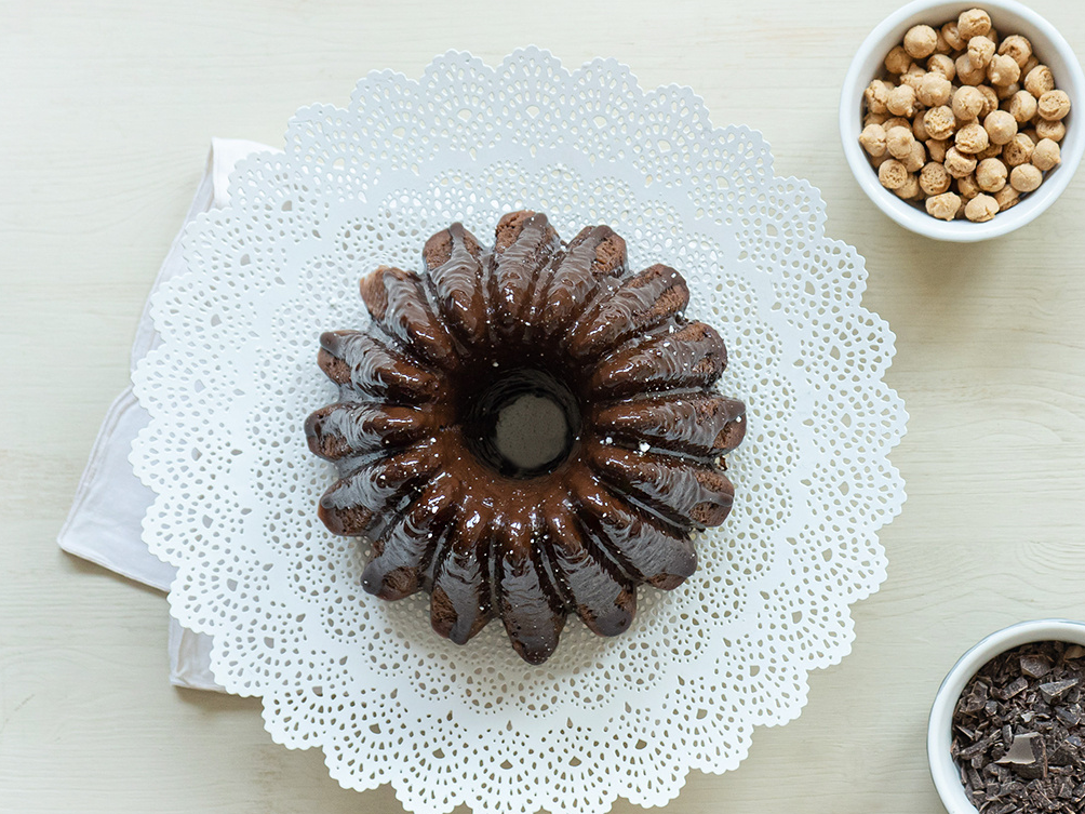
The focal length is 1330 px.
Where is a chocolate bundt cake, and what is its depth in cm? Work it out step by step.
Location: (460, 412)
Edges: (439, 631), (614, 234)
Apparent size = √((614 - 439)² + (631 - 234)²) = 434 px
Actual size ≈ 15.4 cm
Depth = focal length · actual size / apparent size = 1330 · 15.4 / 434 = 47.2 cm
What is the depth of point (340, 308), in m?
0.496
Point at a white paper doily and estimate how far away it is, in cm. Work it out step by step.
Location: (393, 648)
Edges: (294, 119), (736, 760)
Apparent size = √((736 - 294)² + (760 - 119)²) = 779 px
Actual size ≈ 29.0 cm
Depth = focal length · actual size / apparent size = 1330 · 29.0 / 779 = 49.5 cm
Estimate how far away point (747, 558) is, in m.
0.501
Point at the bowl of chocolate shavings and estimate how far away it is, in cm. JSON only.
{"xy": [1057, 746], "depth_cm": 55.0}
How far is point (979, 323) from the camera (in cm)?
59.0
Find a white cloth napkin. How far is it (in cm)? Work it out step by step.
Location: (109, 457)
Edges: (172, 681), (217, 137)
Apparent size = √((217 - 172)² + (681 - 137)²) = 546 px
Actual size ≈ 23.9 cm
Depth = focal length · actual size / apparent size = 1330 · 23.9 / 546 = 58.2 cm
